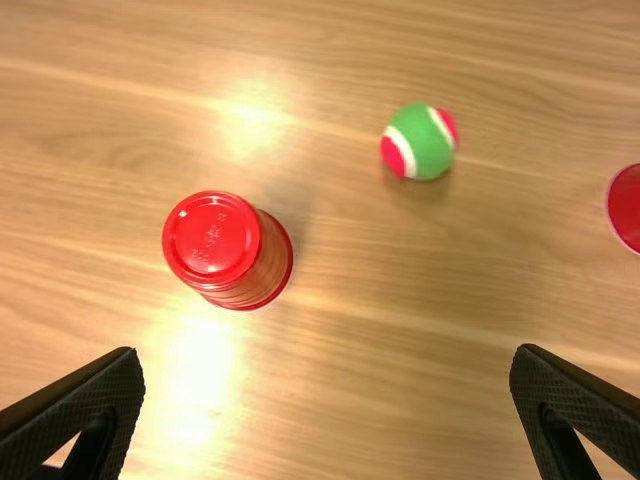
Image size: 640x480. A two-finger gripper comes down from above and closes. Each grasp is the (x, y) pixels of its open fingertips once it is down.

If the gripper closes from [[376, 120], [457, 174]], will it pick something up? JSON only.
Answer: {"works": true}

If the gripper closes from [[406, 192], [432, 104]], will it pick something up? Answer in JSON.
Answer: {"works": true}

